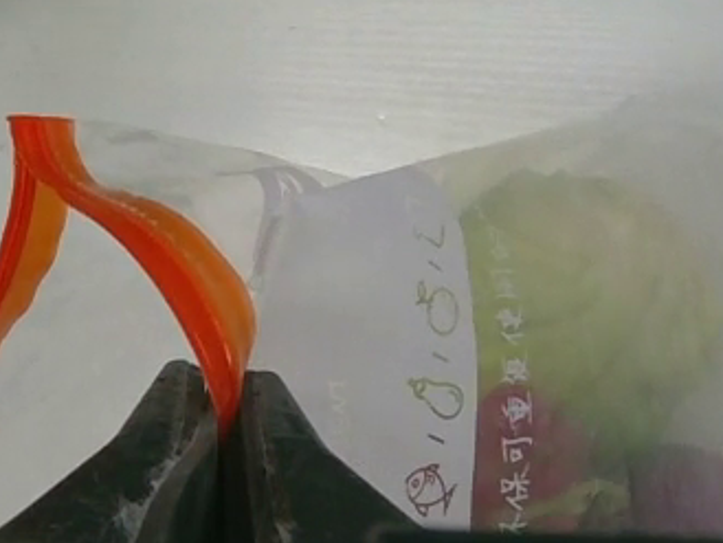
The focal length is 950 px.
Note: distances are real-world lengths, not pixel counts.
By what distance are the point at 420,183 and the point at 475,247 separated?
38mm

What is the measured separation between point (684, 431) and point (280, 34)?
0.723 ft

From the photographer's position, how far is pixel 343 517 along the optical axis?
0.087 metres

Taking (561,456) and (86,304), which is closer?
(561,456)

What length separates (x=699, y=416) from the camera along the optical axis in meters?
0.335

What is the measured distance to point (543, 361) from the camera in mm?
333

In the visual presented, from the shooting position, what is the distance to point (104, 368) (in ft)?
1.317

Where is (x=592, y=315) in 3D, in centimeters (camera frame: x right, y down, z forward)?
(7.8, 1.5, 33.8)

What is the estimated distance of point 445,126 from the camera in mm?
379

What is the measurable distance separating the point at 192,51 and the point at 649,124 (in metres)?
0.190

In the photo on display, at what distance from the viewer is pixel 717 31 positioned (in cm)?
35.8

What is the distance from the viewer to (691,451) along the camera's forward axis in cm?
33.3

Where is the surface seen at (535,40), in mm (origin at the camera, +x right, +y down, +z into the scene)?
(65, -88, 374)

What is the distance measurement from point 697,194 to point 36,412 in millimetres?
284

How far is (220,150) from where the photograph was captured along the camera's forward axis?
397mm

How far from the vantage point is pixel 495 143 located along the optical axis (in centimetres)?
37.3

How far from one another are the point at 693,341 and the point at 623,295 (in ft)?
0.090

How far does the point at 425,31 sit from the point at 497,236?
3.67 inches

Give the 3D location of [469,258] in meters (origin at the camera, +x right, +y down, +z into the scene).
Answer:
(0.037, -0.005, 0.348)
